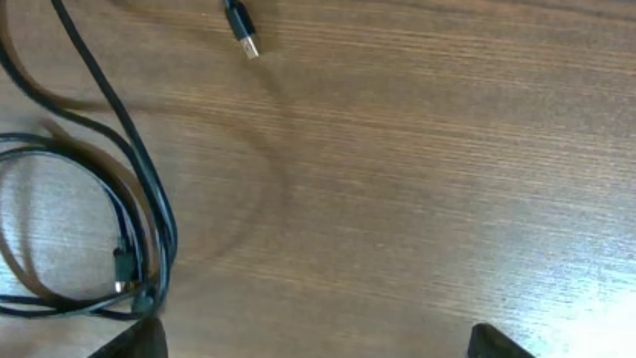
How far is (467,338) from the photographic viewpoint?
0.307 metres

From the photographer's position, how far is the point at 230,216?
31.6 cm

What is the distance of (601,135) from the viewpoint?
27.5 centimetres

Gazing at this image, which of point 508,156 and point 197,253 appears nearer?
point 508,156

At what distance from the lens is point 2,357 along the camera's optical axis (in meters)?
0.361

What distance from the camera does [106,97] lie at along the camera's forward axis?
314mm

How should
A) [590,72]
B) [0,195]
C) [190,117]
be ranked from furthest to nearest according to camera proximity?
[0,195]
[190,117]
[590,72]

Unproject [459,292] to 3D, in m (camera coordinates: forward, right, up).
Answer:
(0.303, 0.086, -0.069)

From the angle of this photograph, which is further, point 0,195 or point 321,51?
point 0,195

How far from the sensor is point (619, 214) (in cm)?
28.1

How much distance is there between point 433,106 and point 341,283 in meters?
0.122

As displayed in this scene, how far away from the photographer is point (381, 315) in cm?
31.3

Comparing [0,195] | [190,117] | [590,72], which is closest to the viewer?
[590,72]

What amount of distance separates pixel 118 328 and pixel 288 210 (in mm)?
148

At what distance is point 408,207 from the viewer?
298 millimetres

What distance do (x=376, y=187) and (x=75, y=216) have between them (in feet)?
0.660

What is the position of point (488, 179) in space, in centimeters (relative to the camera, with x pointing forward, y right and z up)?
(28.8, 9.9, 0.0)

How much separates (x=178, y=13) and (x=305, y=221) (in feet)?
0.487

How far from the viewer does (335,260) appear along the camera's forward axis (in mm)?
311

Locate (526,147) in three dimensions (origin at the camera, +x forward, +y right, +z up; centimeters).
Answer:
(28.2, 11.9, 1.8)

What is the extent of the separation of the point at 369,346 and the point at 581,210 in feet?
0.498

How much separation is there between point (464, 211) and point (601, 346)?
0.379ft
